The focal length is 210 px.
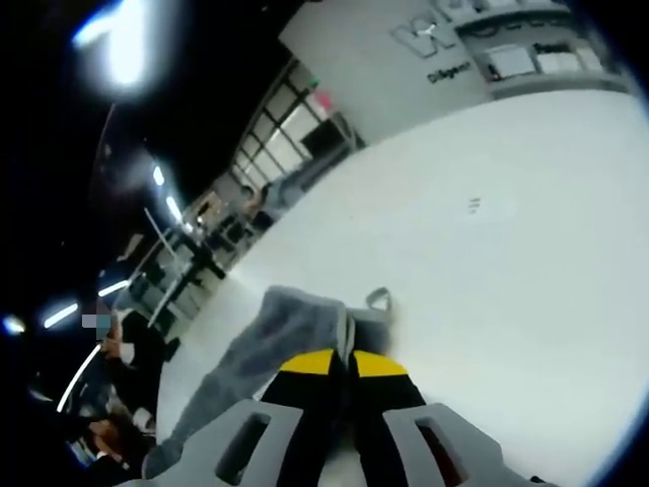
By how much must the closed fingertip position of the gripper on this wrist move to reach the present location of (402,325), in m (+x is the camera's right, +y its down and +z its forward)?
(0.034, -0.004, 0.016)

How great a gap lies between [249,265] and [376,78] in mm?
2381

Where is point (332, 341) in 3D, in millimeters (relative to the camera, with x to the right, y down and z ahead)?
(-4, 55, 126)

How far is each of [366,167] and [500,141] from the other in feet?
1.286

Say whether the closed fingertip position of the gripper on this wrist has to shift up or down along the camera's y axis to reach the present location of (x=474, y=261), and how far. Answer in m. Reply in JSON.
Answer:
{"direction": "up", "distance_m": 0.049}

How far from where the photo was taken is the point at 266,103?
10.944ft

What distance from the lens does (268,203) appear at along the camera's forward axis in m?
2.483

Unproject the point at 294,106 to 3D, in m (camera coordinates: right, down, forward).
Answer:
(-0.808, -2.668, 3.169)

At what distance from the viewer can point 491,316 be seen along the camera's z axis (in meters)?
0.102

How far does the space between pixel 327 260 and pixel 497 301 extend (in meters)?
0.222

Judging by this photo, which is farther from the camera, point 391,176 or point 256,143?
point 256,143

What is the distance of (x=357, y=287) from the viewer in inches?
8.16

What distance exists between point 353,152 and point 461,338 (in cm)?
268.1

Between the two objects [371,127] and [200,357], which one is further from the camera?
[371,127]

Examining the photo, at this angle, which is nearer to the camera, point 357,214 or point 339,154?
point 357,214

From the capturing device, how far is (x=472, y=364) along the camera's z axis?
0.090 metres

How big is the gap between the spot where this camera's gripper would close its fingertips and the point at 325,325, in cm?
2.5

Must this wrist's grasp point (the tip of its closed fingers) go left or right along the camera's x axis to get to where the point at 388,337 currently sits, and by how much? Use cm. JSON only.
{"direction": "right", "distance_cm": 2.3}

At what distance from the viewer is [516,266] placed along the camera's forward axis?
0.361ft

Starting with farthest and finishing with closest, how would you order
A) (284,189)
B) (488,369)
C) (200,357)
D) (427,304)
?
(284,189) → (200,357) → (427,304) → (488,369)

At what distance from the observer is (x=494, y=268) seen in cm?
12.3

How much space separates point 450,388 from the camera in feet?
0.289

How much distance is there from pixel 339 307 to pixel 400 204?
0.195 metres

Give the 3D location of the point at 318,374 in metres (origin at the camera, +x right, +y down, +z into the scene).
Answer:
(-0.008, 0.051, 0.079)

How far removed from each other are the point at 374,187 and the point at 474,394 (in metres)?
0.383

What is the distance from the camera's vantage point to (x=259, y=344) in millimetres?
167

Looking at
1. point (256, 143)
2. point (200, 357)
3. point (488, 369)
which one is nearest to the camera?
point (488, 369)
